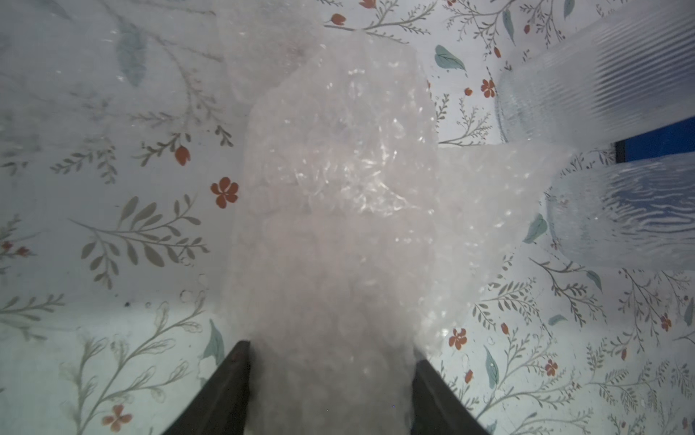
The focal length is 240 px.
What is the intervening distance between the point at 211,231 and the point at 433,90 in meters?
0.18

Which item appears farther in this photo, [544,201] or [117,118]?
[544,201]

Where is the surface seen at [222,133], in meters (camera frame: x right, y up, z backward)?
(-0.066, 0.045, -0.145)

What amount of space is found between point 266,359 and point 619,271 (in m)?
0.33

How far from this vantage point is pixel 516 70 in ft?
0.69

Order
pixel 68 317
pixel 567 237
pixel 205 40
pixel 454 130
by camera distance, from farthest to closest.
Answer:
pixel 567 237 → pixel 454 130 → pixel 205 40 → pixel 68 317

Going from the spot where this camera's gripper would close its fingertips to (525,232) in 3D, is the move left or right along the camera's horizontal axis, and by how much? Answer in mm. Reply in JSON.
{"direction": "right", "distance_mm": 161}

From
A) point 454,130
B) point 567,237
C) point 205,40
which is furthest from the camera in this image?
point 567,237

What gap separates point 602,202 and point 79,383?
39.9cm

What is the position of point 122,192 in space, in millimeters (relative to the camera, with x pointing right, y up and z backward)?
(-113, 12, -131)

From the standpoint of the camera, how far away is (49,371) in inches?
4.65

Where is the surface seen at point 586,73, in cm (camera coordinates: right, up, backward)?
(17.4, 9.1, -16.6)

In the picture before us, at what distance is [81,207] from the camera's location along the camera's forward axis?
0.13 meters

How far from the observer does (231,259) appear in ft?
0.47

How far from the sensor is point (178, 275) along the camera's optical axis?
135mm

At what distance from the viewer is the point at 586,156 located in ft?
0.77

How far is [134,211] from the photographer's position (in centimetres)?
13.2

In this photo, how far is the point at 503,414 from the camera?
0.604ft

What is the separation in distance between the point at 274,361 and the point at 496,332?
18.7 cm

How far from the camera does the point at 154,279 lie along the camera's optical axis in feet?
0.43

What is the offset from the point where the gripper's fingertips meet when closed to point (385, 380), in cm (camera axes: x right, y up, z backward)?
(1.6, 0.4, 2.2)

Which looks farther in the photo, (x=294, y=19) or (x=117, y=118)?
(x=294, y=19)

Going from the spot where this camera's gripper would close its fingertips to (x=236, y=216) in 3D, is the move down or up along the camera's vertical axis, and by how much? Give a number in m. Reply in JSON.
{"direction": "up", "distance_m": 0.050}

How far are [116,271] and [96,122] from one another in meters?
0.07

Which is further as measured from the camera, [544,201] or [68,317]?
[544,201]

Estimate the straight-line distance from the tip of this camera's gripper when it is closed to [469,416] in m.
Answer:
0.05

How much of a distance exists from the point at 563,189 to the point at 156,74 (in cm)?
31.9
